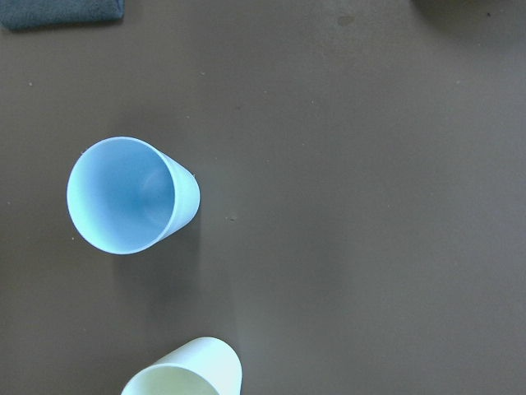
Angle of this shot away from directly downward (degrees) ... 8
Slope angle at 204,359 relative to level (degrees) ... 83
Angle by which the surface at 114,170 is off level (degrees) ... 85
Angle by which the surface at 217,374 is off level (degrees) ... 83
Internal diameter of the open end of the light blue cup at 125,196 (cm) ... 7.2
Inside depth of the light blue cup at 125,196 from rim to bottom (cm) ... 8.1
